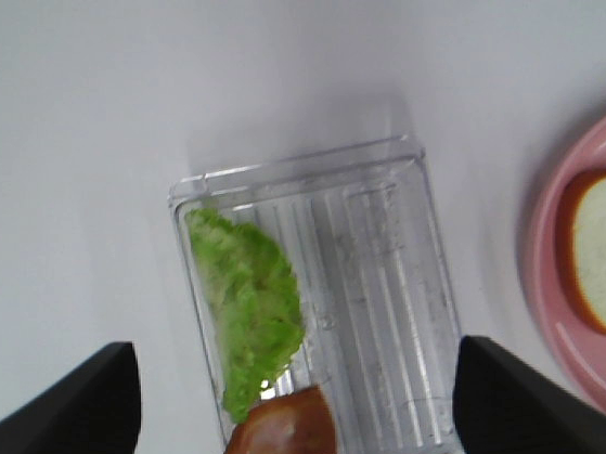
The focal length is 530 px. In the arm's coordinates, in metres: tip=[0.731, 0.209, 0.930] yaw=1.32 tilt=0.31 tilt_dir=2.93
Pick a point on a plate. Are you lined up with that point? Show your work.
Plate: pixel (604, 363)
Going straight down, the gripper lands at: (292, 273)
Offset right in the image ~ 0.181 m
Offset up in the image ~ -0.047 m
Image right, in the arm's axes = (cos(yaw), sin(yaw)) = (cos(1.32), sin(1.32)) = (0.248, 0.969)
Image up, in the arm's axes = (-sin(yaw), cos(yaw)) = (-0.969, 0.248)
Move = offset right * image right + offset up * image up = 0.181 * (0.248, 0.969) + (-0.047) * (-0.969, 0.248) = (0.090, 0.164) m
Goal = tip + move = (0.731, 0.209) + (0.090, 0.164) = (0.821, 0.373) m
Distance to move = sqrt(0.090**2 + 0.164**2) = 0.187 m
Lined up (within 0.02 m)? 0.187 >= 0.02, so no
